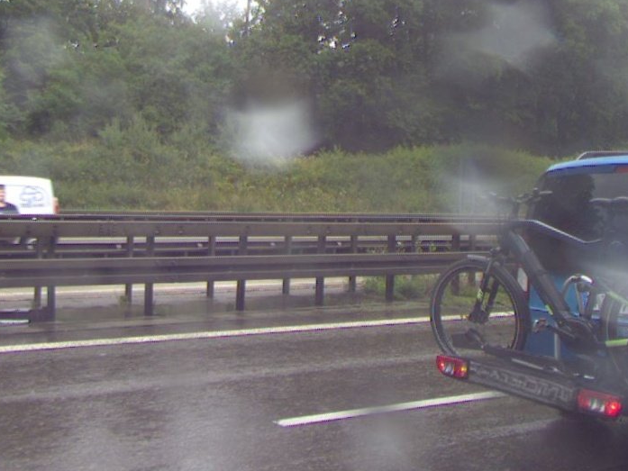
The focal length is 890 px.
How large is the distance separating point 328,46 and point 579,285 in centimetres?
4952

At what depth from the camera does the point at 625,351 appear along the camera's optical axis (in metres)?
4.48

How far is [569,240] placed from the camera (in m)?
4.64

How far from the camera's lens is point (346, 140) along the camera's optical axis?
5888cm

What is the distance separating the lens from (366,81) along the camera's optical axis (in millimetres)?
53559

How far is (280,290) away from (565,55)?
57.3 m

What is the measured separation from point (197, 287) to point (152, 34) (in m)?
45.3

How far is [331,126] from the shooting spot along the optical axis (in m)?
64.6

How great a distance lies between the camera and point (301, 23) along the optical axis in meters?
54.0

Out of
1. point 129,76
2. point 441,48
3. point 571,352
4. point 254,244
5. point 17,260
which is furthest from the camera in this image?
point 441,48

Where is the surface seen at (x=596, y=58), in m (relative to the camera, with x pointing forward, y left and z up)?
(66.06, -20.34, 12.43)

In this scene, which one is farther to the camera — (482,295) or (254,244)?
(254,244)

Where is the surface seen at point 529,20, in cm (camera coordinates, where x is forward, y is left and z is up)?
(6138, -1449, 1407)

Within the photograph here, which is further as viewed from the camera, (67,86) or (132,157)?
(67,86)

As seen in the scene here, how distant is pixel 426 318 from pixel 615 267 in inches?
54.9

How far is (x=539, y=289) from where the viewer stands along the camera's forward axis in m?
5.11

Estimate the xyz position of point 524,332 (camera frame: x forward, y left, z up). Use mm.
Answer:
(5065, -1153, -514)

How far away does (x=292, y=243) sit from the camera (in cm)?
1434

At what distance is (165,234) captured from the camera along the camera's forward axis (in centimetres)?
1320

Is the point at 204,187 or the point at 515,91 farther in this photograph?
the point at 515,91

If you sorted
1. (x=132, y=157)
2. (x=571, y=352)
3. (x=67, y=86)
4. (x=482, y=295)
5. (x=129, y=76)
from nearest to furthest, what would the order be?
(x=571, y=352) < (x=482, y=295) < (x=132, y=157) < (x=67, y=86) < (x=129, y=76)

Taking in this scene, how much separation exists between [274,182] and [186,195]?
18.5ft

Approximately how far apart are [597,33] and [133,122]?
133ft
